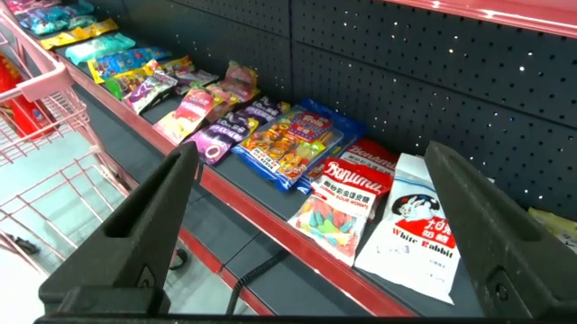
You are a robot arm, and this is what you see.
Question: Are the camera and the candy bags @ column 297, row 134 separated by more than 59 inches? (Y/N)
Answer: N.

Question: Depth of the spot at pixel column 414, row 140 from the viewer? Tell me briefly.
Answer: That's 24 inches.

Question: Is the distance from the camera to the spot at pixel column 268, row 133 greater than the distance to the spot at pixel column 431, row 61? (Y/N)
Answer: Y.

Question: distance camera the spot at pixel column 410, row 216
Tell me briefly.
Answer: It's 19 inches away.

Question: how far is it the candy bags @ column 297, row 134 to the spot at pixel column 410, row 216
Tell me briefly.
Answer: Around 11 inches, point to point.

